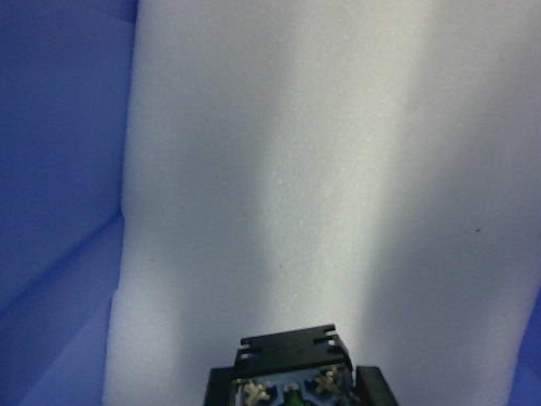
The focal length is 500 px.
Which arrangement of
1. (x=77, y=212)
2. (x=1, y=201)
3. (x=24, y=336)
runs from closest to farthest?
(x=1, y=201)
(x=24, y=336)
(x=77, y=212)

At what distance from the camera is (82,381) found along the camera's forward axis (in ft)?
0.653

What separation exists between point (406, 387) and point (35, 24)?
203 millimetres

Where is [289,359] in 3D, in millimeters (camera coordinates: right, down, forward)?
(6, 49, 155)

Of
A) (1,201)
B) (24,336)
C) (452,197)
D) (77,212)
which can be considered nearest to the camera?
(1,201)

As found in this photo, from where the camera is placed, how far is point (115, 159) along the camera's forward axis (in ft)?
0.638

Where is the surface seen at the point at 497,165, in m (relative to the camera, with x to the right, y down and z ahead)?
(0.090, -0.015, 0.200)

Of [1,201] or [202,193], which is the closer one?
[1,201]

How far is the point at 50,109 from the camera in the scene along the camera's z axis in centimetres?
13.4

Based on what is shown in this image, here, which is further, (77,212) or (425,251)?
(425,251)

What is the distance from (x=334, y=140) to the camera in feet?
0.658

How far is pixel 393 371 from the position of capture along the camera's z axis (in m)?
0.224

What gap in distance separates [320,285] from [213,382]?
83 mm

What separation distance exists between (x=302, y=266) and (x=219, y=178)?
0.169 feet

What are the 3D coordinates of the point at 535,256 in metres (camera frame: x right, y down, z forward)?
(0.110, 0.022, 0.209)

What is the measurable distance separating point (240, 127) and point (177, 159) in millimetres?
29

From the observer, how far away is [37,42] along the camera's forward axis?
12.2 centimetres

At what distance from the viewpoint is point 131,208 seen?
0.210 m

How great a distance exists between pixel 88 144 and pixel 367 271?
0.123m

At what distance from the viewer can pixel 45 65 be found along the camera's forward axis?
0.129 m

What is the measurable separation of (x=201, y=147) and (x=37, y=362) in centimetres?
9.9

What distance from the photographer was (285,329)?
222 millimetres

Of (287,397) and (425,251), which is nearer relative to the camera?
(287,397)
